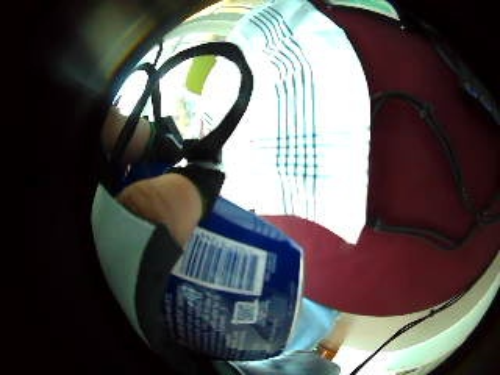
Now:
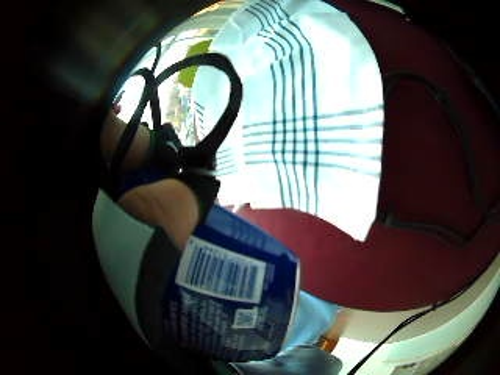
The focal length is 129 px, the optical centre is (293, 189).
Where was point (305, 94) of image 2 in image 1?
[305, 115]
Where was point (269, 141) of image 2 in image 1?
[274, 155]
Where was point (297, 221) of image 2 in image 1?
[298, 227]
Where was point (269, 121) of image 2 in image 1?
[273, 137]
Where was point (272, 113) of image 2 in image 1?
[276, 130]
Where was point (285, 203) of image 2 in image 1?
[286, 211]
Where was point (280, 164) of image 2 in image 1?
[283, 176]
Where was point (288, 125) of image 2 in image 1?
[290, 142]
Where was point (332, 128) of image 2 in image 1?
[328, 145]
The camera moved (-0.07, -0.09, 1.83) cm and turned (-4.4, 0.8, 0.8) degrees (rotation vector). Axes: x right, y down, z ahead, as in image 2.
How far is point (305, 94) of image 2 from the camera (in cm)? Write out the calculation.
Match in image 1: (305, 115)
Lens distortion: too large to triangulate
Depth ≈ 10.4 cm
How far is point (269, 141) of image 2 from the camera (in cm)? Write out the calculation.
Match in image 1: (274, 155)
Lens distortion: small
Corrected for the turn = (274, 155) rotated by (4.4, -0.8, -0.8) degrees = (271, 144)
Disparity in y = 144 − 141 = 3 px, too small to triangulate
Depth ≈ 14.3 cm
